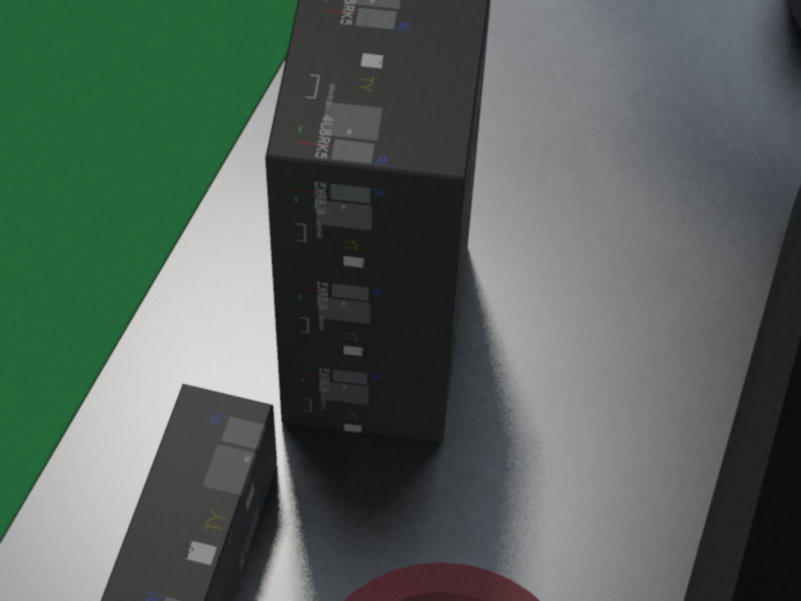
How far away from the viewer does the point at (475, 297) sit? Roughly is fine. Answer in a sentence.
=> I'd say 77 centimeters.
How far away from the viewer does the point at (591, 419) sit? Roughly is fine. Answer in a sentence.
=> The point at (591, 419) sits about 74 centimeters away.
The point at (631, 61) and the point at (140, 517): which is further from the camera? Tell me briefly.
=> The point at (631, 61).
Quick sanity check: the box at (373, 209) more than 30 centimeters out from the camera? Reply YES or NO.
=> YES
